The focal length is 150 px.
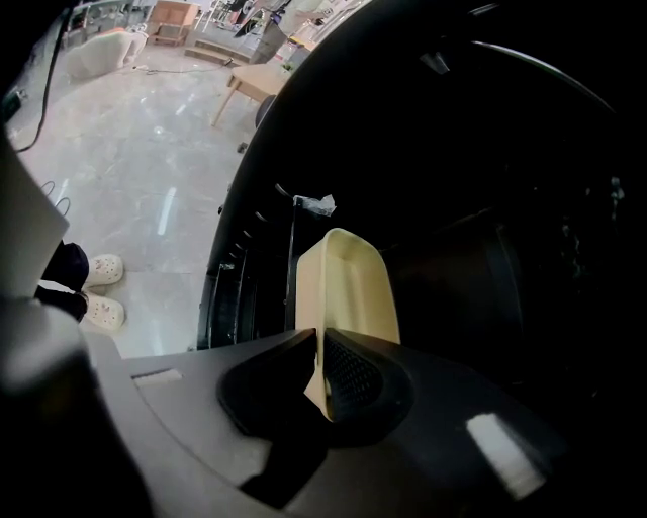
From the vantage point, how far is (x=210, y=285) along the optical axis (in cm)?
55.0

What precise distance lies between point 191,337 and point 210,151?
3.506ft

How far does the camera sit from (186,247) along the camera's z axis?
1.870 ft

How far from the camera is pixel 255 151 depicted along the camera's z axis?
0.128 m

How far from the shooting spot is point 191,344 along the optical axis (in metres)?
0.472

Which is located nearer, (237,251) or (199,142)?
(237,251)

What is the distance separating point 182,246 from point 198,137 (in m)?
0.789

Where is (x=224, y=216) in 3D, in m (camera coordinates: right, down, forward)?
(-0.157, -0.063, 0.219)

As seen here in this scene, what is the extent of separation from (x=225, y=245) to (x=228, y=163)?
0.864 m

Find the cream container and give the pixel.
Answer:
[350, 288]

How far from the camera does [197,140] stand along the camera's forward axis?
695mm

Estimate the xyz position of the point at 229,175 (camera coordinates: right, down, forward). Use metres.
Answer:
(-0.578, -0.498, 0.814)

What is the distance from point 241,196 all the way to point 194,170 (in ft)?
2.895

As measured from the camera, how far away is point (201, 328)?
0.489 m

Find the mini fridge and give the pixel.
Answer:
(484, 203)

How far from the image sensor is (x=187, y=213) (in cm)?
60.1

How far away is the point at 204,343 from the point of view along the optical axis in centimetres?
47.3
